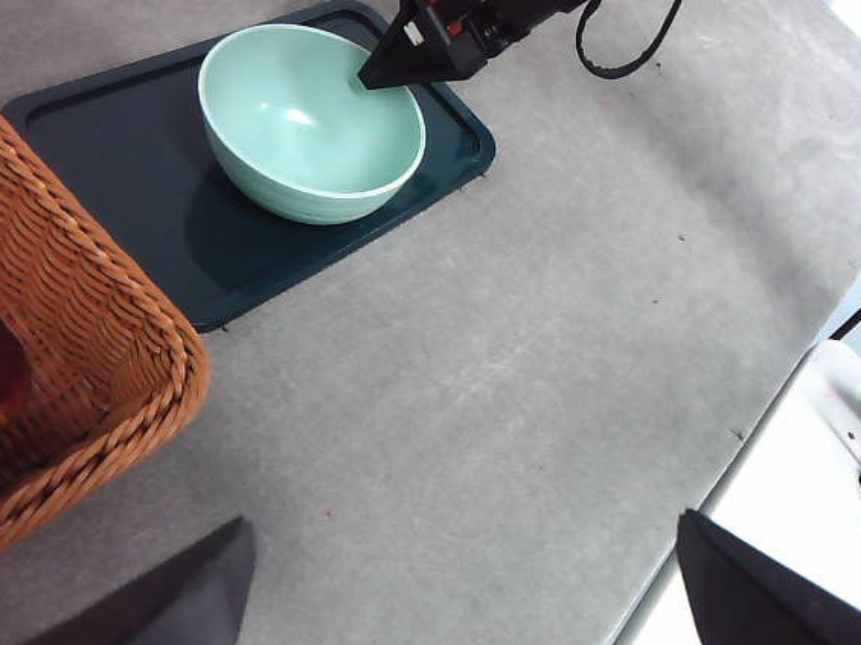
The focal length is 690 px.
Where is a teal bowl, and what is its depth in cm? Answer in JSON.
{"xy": [320, 148], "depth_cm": 42.9}
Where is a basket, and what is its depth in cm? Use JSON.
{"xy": [116, 357], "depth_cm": 29.9}
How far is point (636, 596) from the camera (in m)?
0.381
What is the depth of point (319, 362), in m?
0.371
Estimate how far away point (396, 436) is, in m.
0.369
